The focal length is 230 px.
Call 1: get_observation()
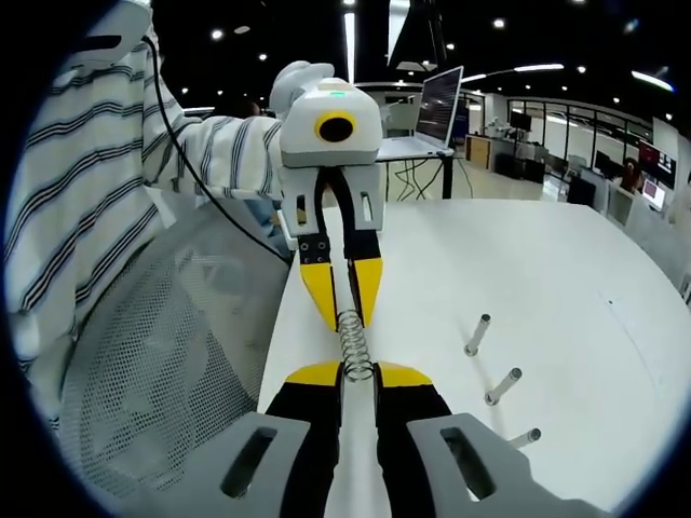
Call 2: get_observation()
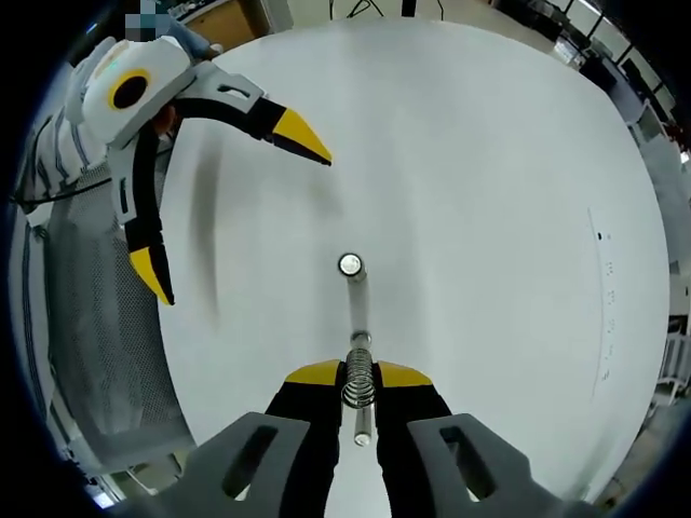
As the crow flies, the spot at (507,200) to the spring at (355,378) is twenty-one centimetres.
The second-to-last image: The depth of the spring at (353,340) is thirteen centimetres.
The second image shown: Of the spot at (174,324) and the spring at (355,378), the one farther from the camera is the spot at (174,324).
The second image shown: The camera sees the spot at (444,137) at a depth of twenty centimetres.
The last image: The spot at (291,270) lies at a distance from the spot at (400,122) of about eighteen centimetres.
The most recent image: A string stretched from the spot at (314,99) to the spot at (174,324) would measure thirty centimetres.
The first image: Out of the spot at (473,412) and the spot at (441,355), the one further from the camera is the spot at (441,355).
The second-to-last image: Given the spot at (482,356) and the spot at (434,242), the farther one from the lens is the spot at (434,242).
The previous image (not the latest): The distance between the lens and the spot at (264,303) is thirty-three centimetres.
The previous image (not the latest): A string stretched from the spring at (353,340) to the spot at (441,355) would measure fifteen centimetres.
